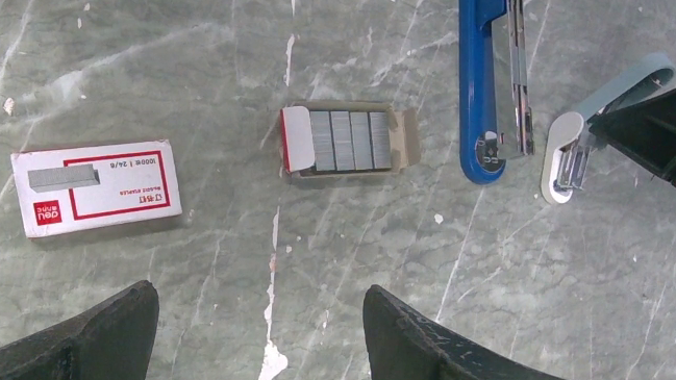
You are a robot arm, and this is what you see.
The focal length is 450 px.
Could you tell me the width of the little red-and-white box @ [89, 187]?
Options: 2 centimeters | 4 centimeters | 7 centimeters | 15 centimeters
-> 4 centimeters
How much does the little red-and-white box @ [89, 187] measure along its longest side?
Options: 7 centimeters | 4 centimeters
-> 7 centimeters
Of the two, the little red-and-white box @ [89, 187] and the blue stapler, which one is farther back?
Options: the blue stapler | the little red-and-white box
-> the blue stapler
